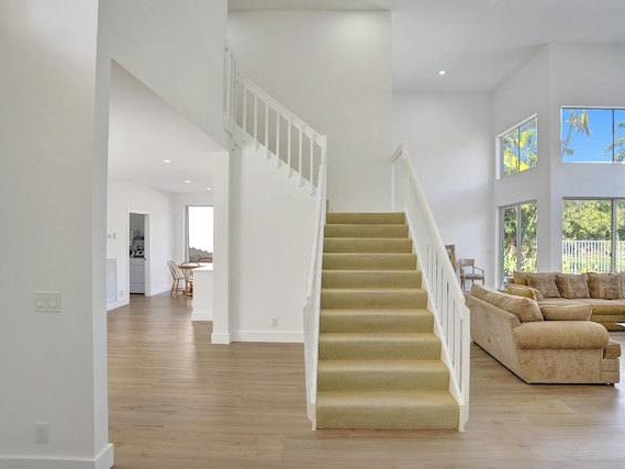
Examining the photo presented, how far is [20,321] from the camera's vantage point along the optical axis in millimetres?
2367

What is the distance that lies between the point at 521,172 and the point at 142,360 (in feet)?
26.8

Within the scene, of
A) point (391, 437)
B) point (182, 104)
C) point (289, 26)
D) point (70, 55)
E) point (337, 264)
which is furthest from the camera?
point (289, 26)

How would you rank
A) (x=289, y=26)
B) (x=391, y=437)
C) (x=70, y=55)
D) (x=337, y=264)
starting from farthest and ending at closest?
1. (x=289, y=26)
2. (x=337, y=264)
3. (x=391, y=437)
4. (x=70, y=55)

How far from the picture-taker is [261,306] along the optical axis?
5288 millimetres

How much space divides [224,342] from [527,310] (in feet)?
12.0

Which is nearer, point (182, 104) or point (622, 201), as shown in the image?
point (182, 104)

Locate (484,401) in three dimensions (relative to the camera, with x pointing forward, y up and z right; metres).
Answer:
(3.34, -1.47, 1.52)

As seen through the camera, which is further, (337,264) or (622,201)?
(622,201)

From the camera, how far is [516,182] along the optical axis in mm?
8561

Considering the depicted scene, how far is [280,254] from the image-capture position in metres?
5.27

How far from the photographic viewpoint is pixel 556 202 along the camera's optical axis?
7.32 meters

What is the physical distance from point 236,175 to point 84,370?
3.40 m

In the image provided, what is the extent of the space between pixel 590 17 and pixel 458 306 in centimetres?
660

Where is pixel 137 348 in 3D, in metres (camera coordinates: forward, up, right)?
(5.03, -1.46, -2.22)

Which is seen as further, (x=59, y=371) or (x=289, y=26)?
(x=289, y=26)

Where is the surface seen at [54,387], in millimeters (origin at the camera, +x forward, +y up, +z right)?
(2352, -904, -1524)

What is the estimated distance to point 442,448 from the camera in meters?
2.63

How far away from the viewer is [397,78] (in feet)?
30.2

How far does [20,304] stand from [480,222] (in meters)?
9.62

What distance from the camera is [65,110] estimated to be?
2.33m

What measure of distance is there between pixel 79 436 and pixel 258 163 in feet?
12.2

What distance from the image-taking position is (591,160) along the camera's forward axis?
738cm
